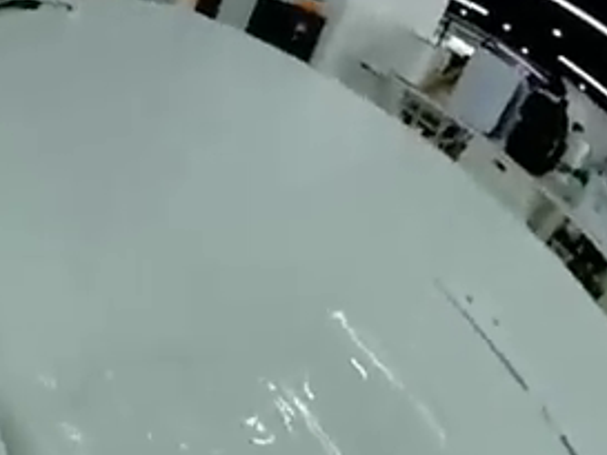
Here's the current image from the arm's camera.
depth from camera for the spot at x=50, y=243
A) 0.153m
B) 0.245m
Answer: B
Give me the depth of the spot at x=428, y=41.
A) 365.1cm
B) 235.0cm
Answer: B
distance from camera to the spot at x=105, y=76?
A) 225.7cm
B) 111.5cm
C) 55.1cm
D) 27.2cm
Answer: C
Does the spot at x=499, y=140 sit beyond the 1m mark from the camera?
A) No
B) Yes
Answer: B
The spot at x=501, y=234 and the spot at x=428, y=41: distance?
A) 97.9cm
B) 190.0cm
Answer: B
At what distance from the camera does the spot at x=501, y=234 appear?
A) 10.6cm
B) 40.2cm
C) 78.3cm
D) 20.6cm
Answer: C
